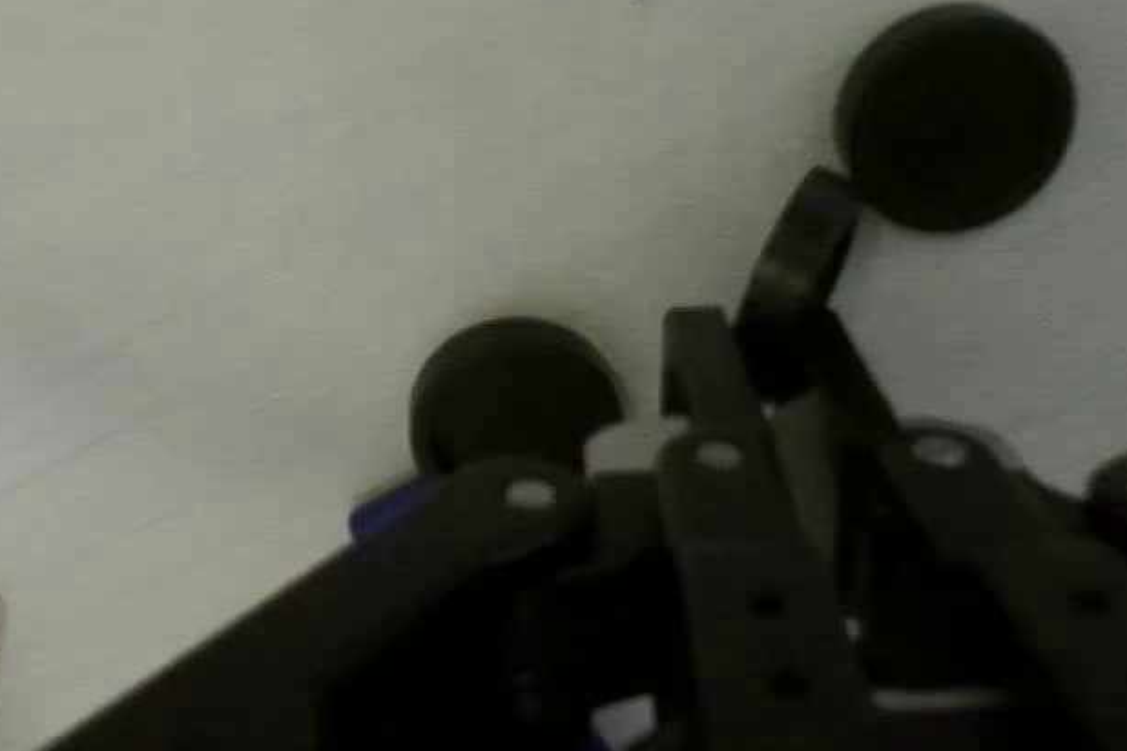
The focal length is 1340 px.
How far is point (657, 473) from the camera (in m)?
0.133
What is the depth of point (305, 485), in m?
0.199
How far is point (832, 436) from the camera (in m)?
0.142
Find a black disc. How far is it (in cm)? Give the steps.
Location: (954, 101)
Opposite edges: (901, 222), (1005, 15)
Span in pixels = √((1005 − 901)² + (222 − 15)²) = 232 px
Real span ≈ 3.0 cm
Depth = focal length × real span / span in pixels = 1340 × 3.0 / 232 = 17.3 cm
